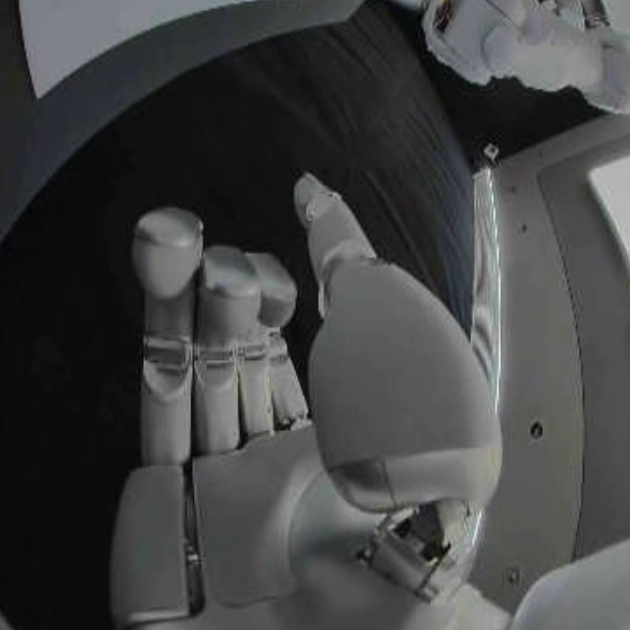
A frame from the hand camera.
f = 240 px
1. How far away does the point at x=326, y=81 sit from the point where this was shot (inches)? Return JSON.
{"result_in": 34.0}
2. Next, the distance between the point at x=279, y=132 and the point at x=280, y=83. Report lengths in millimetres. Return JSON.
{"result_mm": 204}
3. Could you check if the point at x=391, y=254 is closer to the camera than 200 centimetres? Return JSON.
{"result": true}
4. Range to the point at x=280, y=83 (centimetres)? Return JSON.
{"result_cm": 70.7}
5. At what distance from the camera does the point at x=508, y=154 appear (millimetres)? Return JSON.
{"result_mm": 1996}
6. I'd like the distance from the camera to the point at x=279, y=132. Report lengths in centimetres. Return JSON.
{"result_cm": 69.1}
